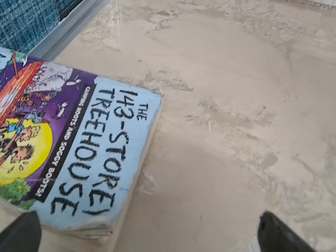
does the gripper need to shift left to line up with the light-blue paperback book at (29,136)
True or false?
true
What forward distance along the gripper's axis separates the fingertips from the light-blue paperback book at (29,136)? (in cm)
8.1 cm
